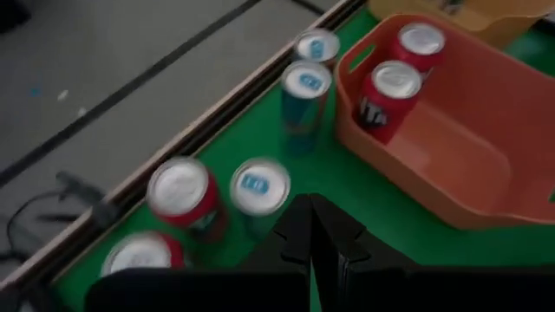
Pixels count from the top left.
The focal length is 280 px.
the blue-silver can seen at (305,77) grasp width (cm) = 4.8
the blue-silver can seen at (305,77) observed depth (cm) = 30.3
